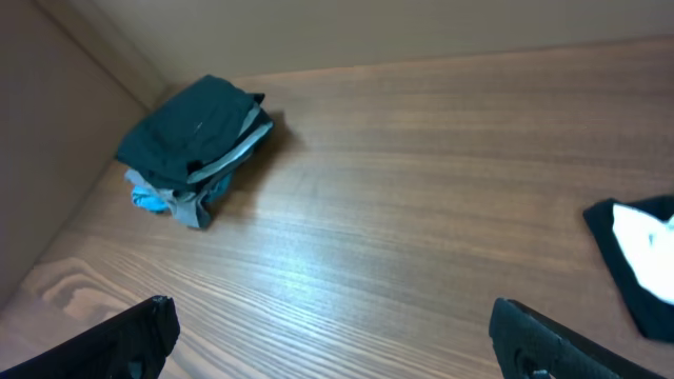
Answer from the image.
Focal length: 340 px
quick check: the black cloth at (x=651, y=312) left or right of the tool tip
right

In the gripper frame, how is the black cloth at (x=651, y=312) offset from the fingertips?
30.4 centimetres to the right, then 17.3 centimetres down, then 17.8 centimetres forward

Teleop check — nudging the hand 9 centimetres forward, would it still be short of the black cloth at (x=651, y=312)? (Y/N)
Y

